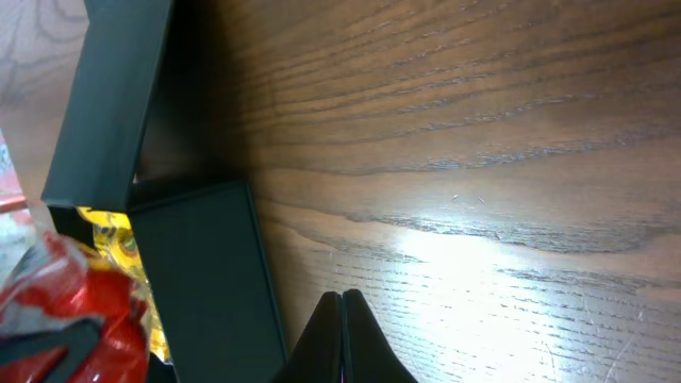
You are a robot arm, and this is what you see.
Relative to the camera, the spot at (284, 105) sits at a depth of 8 in.
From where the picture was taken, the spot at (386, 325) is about 8 in away.
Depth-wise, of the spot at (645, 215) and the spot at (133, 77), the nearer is the spot at (645, 215).
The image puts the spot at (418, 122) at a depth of 6 in.
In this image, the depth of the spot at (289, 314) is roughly 10 in.
